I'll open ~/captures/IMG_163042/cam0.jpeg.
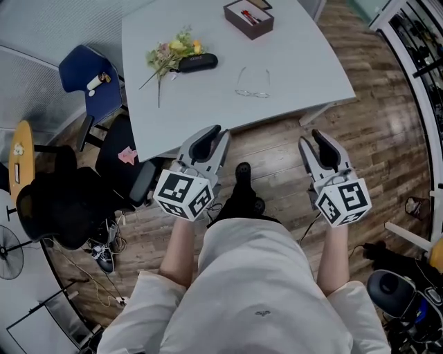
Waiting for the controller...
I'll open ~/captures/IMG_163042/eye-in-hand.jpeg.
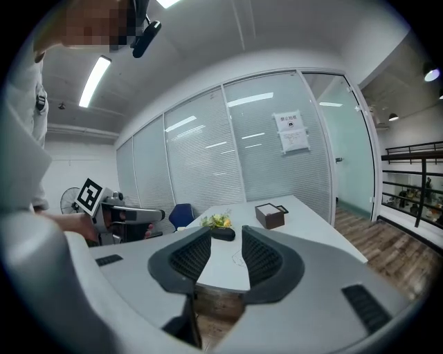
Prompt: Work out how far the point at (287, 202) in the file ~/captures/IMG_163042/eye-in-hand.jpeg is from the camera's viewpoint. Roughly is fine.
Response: about 893 millimeters

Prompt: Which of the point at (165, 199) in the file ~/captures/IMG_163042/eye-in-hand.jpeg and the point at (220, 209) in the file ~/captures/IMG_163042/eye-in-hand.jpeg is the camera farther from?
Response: the point at (165, 199) in the file ~/captures/IMG_163042/eye-in-hand.jpeg

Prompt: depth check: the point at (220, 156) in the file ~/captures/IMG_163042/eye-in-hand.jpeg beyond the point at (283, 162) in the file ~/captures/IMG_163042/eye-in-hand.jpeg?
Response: yes

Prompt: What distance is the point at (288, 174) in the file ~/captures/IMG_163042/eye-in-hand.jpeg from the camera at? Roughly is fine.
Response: about 1077 millimeters

